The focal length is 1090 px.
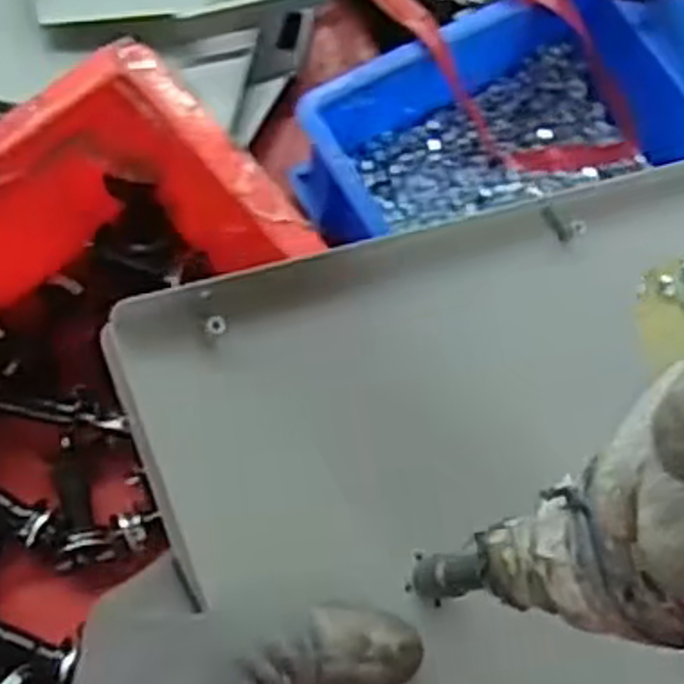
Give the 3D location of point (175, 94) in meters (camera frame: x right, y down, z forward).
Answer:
(-0.077, -0.114, 0.495)

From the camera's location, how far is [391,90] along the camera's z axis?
0.632m

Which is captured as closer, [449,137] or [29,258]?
[29,258]

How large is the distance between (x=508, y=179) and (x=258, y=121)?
14.8cm

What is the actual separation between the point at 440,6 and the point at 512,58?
0.214ft

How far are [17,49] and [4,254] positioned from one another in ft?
0.422

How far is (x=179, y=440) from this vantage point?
12.40 inches

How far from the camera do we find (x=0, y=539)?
0.557 meters

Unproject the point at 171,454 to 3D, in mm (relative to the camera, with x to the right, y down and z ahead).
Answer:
(-49, 32, 314)

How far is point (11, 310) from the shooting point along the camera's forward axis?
582 mm

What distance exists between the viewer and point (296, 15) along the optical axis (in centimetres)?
65.0

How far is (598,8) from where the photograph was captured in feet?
1.965

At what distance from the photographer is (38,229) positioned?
0.565 meters

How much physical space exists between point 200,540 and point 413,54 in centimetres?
34.8

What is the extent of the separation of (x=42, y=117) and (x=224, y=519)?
0.854ft

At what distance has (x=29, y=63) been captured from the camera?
599 millimetres

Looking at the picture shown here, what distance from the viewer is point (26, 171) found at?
19.64 inches

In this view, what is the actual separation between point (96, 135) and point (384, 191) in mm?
174

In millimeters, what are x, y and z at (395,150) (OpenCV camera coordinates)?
(30, -109, 622)
